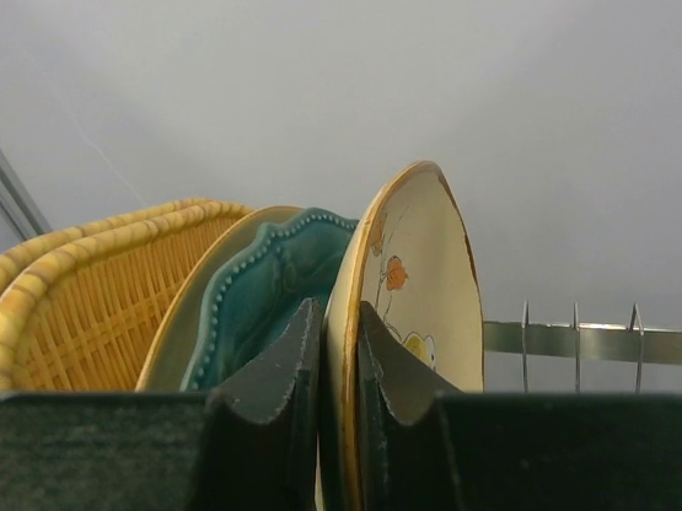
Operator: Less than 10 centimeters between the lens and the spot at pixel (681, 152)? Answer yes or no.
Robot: no
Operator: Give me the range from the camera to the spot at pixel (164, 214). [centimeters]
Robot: 22.6
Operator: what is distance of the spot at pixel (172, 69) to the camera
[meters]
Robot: 0.450
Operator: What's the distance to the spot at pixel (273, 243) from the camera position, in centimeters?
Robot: 19.1
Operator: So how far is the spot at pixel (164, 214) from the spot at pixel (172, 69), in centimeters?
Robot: 28.3
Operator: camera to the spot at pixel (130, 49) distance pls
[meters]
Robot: 0.452
